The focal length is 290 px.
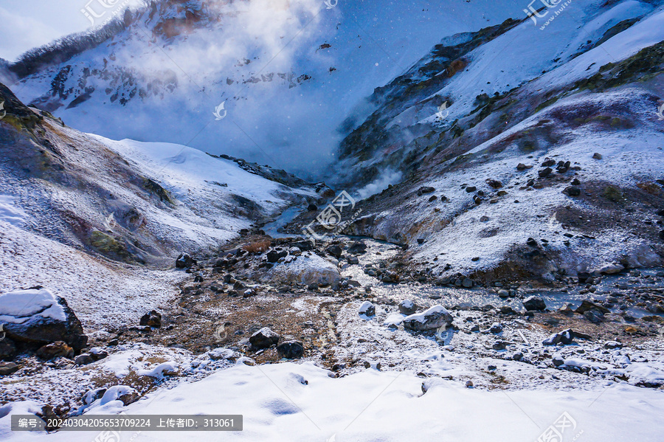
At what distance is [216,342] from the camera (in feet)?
25.7

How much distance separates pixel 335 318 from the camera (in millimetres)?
9727

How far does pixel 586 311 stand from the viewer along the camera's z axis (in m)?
8.82

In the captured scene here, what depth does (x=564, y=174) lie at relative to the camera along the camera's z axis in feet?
53.9

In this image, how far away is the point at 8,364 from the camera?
5.51 m

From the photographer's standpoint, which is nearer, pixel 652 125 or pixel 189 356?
pixel 189 356

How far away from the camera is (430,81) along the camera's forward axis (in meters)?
56.6

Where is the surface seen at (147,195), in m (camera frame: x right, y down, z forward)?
(-14.07, -1.92, 22.14)

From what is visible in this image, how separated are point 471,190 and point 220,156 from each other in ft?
145

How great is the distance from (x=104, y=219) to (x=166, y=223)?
164 inches

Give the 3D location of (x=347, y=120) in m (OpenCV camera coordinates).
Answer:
(3.64, -24.18, 69.81)

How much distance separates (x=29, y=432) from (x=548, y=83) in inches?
1555

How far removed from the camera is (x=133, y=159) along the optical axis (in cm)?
2783

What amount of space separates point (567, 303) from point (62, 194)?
888 inches

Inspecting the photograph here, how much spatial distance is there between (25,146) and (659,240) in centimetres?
3028

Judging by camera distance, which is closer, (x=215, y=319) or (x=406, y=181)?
(x=215, y=319)

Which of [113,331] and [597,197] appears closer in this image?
[113,331]

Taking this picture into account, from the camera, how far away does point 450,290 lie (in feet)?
39.7

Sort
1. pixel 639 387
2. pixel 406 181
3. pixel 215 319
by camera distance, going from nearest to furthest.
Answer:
pixel 639 387
pixel 215 319
pixel 406 181

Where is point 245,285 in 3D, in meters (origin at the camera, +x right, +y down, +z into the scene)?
(-3.96, 2.96, 13.23)

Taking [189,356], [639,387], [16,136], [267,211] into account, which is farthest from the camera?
[267,211]

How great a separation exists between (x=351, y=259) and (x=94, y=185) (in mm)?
15868

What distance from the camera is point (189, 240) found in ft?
63.9
